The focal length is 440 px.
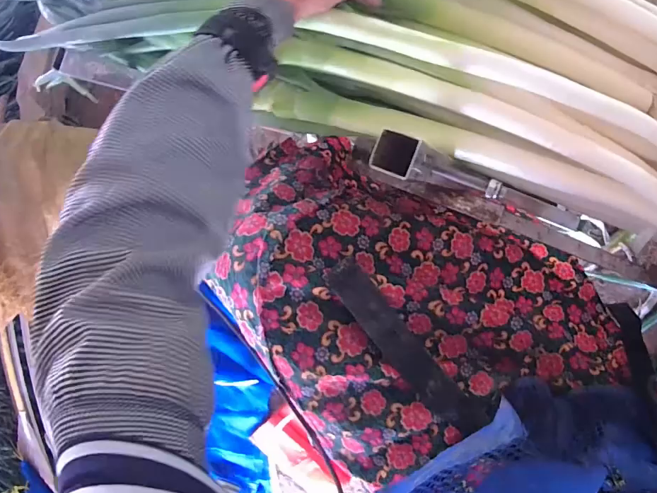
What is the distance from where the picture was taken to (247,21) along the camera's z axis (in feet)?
0.87

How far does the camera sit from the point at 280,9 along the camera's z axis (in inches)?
10.71

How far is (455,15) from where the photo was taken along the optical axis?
0.35m

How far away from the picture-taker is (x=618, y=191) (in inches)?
11.39

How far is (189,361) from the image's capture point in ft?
0.61

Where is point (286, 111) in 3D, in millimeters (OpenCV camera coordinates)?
(-42, -120, 385)

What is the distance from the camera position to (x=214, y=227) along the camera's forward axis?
0.26m

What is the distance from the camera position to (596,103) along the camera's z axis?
28.5cm

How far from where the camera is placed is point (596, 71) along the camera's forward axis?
0.31 m

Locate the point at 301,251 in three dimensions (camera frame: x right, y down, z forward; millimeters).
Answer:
(-23, 5, 372)

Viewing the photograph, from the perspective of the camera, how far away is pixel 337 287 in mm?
355
